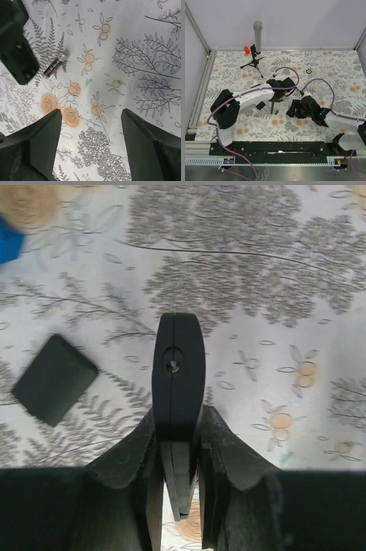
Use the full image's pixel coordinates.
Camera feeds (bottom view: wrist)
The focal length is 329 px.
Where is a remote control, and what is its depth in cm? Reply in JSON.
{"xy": [177, 376], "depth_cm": 8.5}
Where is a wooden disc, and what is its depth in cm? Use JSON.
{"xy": [23, 200], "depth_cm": 18.0}
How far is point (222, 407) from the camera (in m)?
0.206
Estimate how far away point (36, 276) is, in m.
0.193
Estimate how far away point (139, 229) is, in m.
0.177
